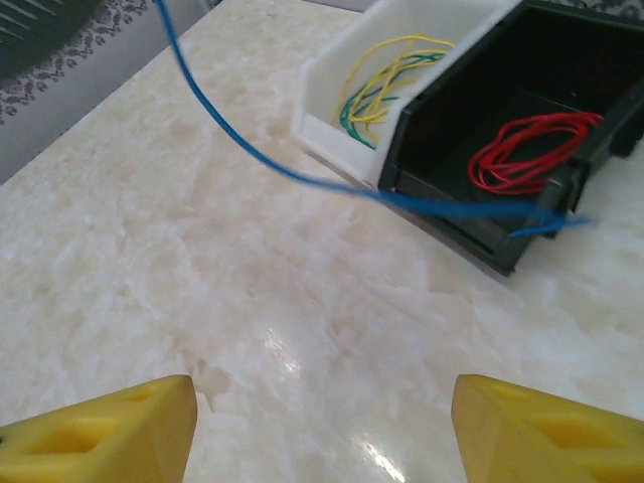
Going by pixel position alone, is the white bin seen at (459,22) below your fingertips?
No.

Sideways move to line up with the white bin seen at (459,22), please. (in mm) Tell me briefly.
123mm right or so.

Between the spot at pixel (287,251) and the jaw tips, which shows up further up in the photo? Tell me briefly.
The spot at pixel (287,251) is further up in the photo.

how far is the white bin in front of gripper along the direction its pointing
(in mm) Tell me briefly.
332mm or so.

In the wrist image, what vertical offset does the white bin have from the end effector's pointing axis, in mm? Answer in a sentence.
It's 99mm up.

